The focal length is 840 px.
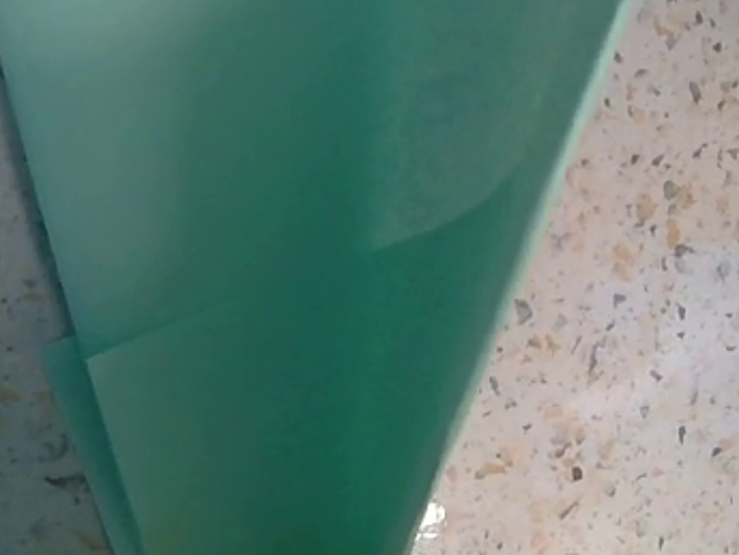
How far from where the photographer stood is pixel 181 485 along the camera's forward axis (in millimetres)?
91

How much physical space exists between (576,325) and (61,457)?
71 mm

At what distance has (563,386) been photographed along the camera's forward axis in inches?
4.63

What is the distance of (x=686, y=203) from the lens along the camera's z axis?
0.13 metres

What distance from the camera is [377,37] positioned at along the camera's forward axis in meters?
0.10

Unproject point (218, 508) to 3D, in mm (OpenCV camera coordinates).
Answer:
(-17, 26, 93)

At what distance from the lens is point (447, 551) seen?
0.11 metres

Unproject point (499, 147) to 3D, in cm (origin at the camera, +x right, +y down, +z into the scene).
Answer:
(1.7, -1.7, 10.9)

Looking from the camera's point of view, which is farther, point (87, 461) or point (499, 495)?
point (499, 495)

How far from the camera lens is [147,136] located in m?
0.09

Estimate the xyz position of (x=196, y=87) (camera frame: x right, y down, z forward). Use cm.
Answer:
(-1.9, -2.0, 9.0)

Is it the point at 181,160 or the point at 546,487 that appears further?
the point at 546,487

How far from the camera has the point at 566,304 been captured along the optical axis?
11.7 cm

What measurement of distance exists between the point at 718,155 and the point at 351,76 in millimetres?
66

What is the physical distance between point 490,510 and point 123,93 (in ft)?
0.23

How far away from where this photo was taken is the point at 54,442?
8.4cm

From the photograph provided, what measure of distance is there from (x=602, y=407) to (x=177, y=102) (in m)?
0.07

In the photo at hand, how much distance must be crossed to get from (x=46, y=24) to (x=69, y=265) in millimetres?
24

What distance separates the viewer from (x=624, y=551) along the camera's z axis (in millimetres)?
125

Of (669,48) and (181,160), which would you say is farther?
(669,48)

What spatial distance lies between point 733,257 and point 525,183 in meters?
0.04
